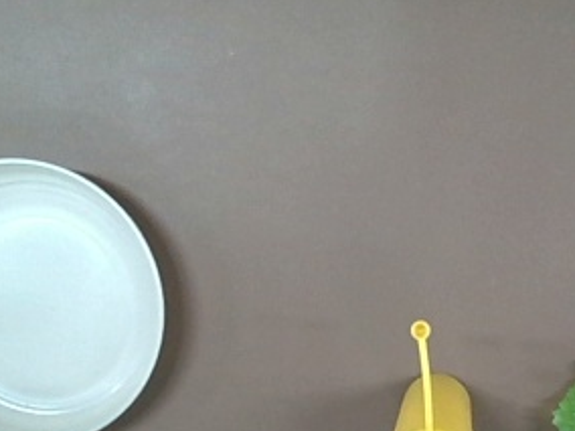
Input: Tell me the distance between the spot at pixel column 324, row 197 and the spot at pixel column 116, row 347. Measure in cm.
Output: About 18.1 centimeters, straight-line.
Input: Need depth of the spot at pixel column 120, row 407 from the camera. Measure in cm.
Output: Close to 55.5 centimeters.
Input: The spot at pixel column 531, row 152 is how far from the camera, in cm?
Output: It's 51.3 centimeters away.
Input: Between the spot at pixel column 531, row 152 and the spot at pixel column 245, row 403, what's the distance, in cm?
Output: About 26.5 centimeters.
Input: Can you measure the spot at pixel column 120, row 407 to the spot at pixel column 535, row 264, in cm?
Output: Straight line: 30.3 centimeters.
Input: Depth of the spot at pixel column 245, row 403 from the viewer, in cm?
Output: Around 55.9 centimeters.
